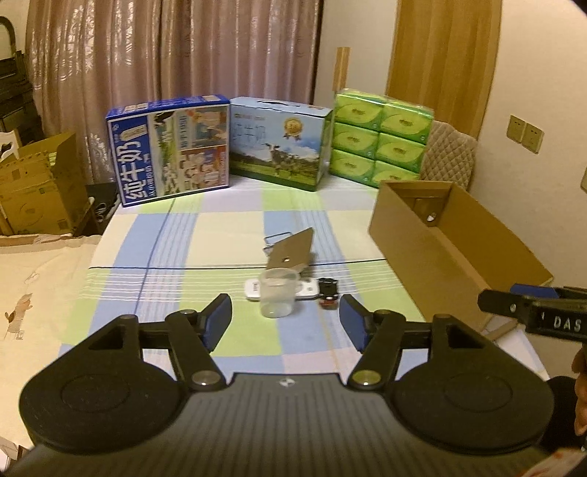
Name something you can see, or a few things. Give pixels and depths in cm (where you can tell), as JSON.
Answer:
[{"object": "checked cloth", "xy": [235, 235], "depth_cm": 53.3}, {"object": "clear cup", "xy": [276, 294]}]

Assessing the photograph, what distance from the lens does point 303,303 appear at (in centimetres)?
41.3

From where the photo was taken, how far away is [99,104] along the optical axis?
1.21m

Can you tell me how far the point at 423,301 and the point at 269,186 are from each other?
0.47m

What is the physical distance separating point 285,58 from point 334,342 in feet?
4.92

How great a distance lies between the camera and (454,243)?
556 mm

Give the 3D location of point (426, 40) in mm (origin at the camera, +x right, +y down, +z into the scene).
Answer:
(450, -617, 630)

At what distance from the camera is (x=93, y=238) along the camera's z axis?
2.896 ft

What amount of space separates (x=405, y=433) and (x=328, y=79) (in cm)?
142.4

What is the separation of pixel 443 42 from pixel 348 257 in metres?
0.81

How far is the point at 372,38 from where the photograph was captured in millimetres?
745

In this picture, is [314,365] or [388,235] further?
[388,235]

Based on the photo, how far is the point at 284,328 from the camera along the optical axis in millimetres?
372

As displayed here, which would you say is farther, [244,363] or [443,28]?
[443,28]

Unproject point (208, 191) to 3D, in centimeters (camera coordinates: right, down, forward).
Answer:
(-19.3, -10.1, 65.6)

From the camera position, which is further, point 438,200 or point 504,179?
point 504,179

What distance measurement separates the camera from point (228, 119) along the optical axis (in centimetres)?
56.5

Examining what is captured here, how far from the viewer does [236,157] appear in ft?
2.31
